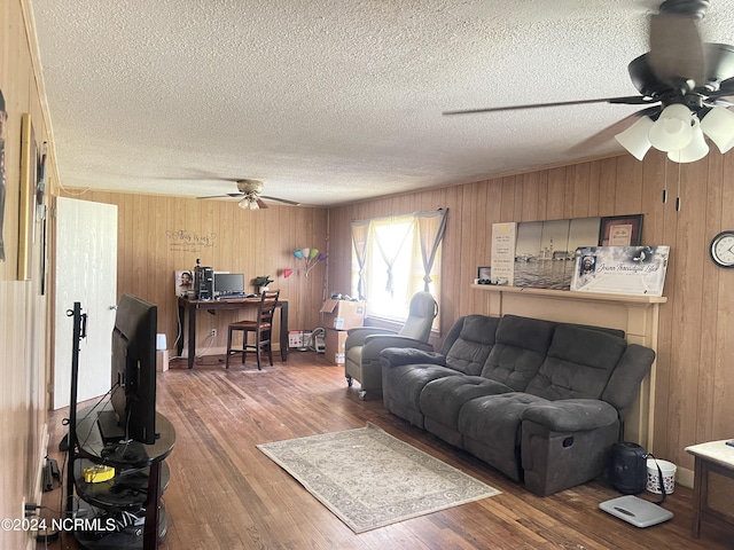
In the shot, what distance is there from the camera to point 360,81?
240cm

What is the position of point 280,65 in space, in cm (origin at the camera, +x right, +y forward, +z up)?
(-38, 223, 91)

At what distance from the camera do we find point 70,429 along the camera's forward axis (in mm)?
2385

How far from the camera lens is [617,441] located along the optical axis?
341 cm

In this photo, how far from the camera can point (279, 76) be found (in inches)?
92.7

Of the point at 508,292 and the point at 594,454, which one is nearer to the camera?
the point at 594,454

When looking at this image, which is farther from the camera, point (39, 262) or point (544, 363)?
point (544, 363)

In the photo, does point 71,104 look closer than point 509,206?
Yes

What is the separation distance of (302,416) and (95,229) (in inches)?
107

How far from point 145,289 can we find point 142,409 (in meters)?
5.07

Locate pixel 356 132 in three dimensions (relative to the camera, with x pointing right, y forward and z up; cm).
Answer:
(-7, 334, 93)

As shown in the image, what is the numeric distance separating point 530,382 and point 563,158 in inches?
69.3

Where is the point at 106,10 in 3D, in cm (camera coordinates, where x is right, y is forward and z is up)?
(-90, 177, 91)

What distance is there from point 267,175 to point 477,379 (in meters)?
2.82

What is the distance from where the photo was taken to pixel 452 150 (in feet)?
12.5

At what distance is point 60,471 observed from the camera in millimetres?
3199

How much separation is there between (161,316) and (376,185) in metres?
3.43

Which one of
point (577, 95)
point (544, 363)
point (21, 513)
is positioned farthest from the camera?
point (544, 363)

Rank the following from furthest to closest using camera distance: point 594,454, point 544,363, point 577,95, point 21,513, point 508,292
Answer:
1. point 508,292
2. point 544,363
3. point 594,454
4. point 577,95
5. point 21,513

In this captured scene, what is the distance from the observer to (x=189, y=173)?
5039mm

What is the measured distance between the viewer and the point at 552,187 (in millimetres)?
4320

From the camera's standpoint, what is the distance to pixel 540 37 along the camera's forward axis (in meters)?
1.89

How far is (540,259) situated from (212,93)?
117 inches
